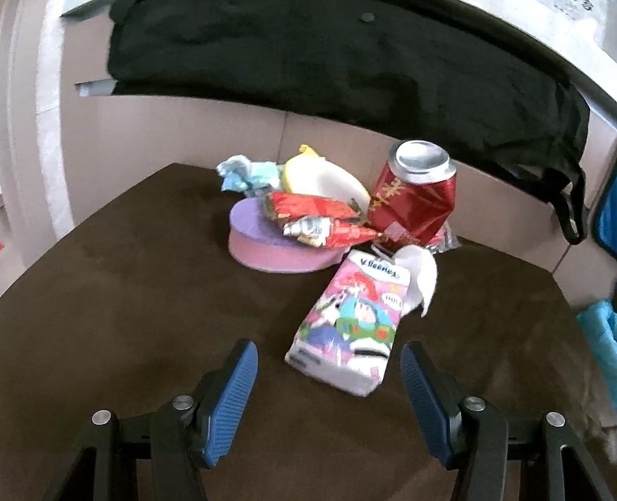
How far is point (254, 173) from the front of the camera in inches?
11.42

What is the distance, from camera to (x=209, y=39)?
10.94 inches

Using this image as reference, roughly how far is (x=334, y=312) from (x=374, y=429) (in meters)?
0.073

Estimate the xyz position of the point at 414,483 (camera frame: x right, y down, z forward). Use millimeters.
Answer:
(54, 121, 111)

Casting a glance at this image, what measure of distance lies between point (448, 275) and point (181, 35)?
43.1 centimetres

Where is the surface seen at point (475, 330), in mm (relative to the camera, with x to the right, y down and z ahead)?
(140, 66, 212)

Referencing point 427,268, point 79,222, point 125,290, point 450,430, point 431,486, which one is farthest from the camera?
point 79,222

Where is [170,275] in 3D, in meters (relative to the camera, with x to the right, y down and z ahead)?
(-0.105, 0.017, 0.206)

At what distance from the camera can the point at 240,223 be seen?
9.15 inches

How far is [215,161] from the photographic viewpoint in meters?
0.381

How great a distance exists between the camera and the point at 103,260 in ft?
0.659

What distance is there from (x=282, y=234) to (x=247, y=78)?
208 millimetres

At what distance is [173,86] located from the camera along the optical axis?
12.78 inches

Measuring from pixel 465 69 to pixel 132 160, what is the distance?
19.20 inches

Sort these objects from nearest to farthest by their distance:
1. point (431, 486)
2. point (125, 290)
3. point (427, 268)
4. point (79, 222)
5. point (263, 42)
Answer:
1. point (431, 486)
2. point (125, 290)
3. point (427, 268)
4. point (263, 42)
5. point (79, 222)

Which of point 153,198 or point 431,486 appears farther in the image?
point 153,198

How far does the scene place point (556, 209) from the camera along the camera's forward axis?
291mm

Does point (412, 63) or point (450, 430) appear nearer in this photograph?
point (450, 430)

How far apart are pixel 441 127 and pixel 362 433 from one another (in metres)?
0.303

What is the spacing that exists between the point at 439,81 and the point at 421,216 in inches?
6.08

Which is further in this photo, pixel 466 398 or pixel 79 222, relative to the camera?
pixel 79 222

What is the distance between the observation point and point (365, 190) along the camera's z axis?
34.3cm

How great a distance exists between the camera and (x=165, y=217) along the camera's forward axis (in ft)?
0.870
